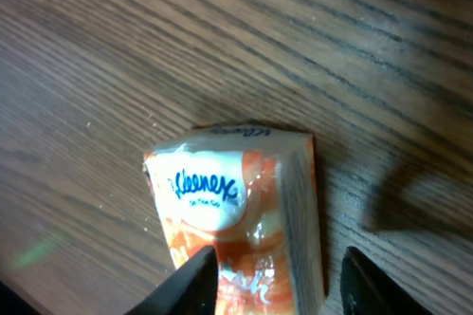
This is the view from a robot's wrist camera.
[request] how far do my fingers have to go to hit the crinkled orange-and-white Kleenex tissue pack at (230, 175), each way
Answer in centimeters. Round it.
[reply] 1 cm left; 3 cm up; 0 cm forward.
